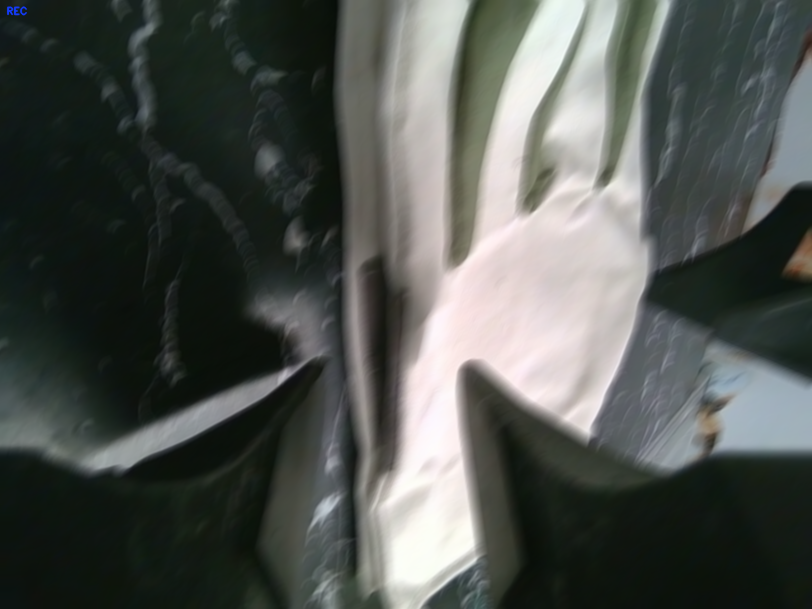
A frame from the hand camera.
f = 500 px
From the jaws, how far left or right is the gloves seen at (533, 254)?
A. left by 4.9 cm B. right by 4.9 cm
B
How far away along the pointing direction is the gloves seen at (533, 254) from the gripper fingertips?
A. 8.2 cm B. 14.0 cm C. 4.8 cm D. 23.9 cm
C
